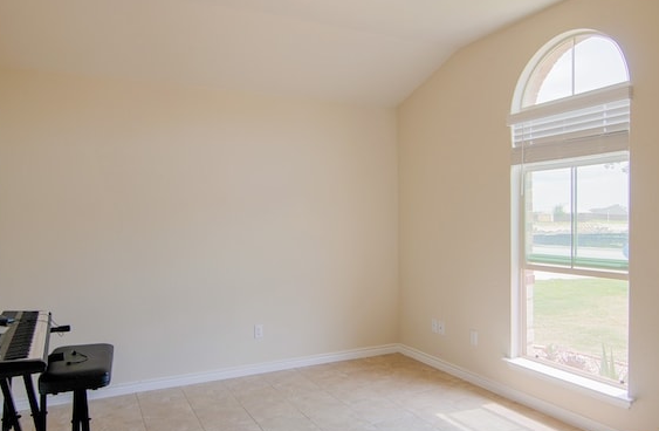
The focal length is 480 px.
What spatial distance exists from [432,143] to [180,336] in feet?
8.77

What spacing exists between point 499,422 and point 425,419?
46 centimetres

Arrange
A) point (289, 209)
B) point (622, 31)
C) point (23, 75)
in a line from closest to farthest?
1. point (622, 31)
2. point (23, 75)
3. point (289, 209)

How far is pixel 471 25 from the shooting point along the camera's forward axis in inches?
137

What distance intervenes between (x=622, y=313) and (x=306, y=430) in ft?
6.67

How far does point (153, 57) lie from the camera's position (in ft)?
11.6

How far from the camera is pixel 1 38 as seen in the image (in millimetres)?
3092

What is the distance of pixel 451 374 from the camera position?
405 cm

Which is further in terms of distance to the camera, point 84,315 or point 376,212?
point 376,212

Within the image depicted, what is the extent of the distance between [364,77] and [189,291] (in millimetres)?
2318

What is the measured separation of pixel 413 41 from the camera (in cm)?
382

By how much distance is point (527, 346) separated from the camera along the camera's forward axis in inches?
139

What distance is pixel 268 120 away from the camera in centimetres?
419

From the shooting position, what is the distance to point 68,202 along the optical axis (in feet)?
11.5

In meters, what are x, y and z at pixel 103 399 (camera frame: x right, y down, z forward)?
(-1.66, 1.36, 3.51)

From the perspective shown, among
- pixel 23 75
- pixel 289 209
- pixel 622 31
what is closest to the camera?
pixel 622 31

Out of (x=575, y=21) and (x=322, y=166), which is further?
(x=322, y=166)

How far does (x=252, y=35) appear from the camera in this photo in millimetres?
3504

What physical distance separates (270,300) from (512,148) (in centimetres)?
229

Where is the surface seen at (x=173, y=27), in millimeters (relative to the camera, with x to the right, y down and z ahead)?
(-1062, -1279, 3298)

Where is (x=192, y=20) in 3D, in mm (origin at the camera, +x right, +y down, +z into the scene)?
(-925, -1314, 3270)

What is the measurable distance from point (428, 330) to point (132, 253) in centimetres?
261
